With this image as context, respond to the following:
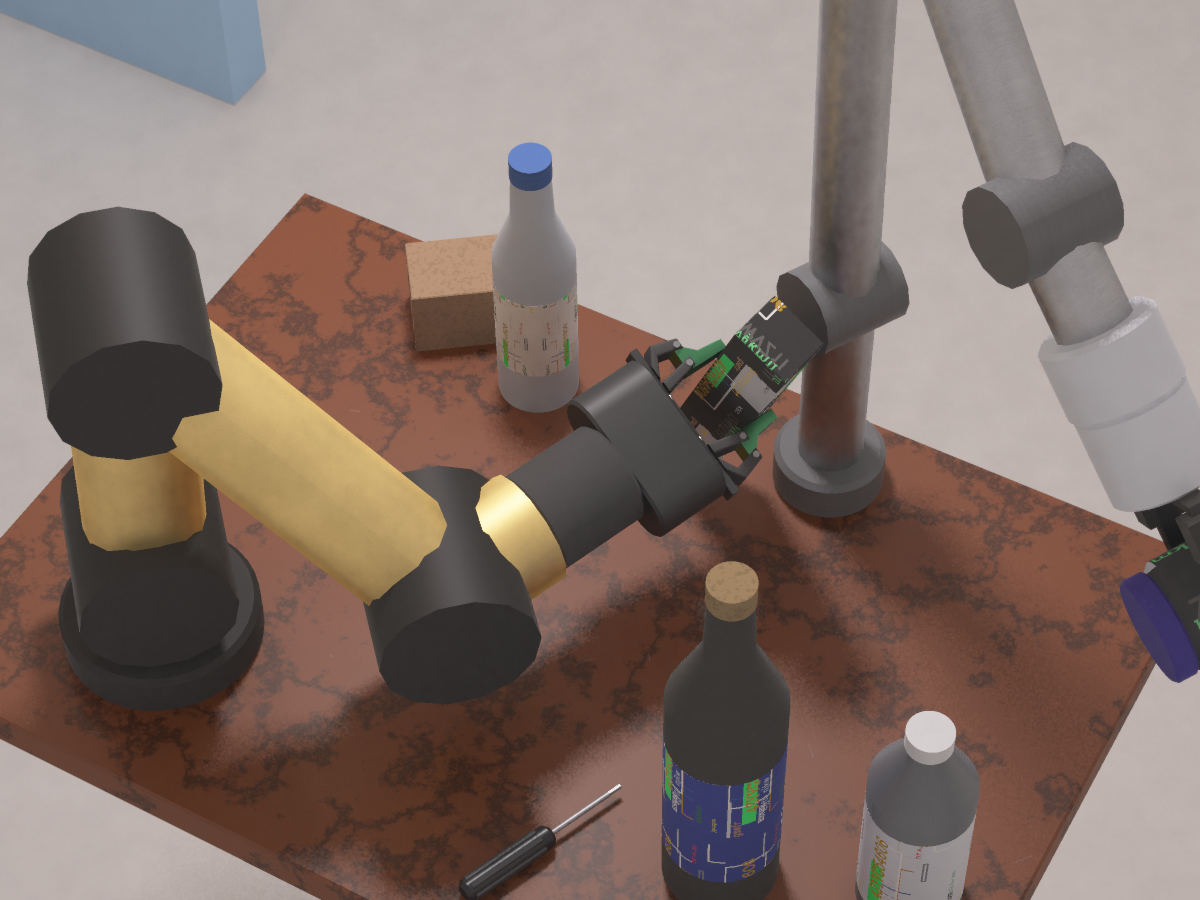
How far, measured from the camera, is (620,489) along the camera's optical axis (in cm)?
183.1

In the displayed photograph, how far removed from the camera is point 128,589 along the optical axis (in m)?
1.821

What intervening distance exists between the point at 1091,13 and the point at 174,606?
87.64 inches

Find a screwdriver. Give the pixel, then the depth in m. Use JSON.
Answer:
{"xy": [518, 855], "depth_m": 1.817}

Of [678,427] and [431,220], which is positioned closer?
[678,427]

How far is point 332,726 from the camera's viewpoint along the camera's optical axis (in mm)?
1903

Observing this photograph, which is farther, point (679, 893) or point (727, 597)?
point (679, 893)

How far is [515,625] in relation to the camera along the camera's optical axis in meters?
1.782

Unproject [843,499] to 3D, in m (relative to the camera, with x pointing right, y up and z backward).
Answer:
(0.172, -0.035, -1.995)

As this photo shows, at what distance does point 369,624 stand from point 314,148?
187.3cm

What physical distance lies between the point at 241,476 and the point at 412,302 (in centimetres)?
37.5

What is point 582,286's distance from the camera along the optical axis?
11.280 feet

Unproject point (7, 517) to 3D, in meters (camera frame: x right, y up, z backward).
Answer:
(-0.674, -0.077, -3.215)

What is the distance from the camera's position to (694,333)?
338.7cm

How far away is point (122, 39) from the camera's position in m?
3.670

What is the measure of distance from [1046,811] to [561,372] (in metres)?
0.480

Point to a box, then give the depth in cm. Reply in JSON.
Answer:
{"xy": [751, 372], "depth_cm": 182.9}

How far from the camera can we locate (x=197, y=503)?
5.996 feet

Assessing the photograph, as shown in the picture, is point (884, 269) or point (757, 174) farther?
point (757, 174)
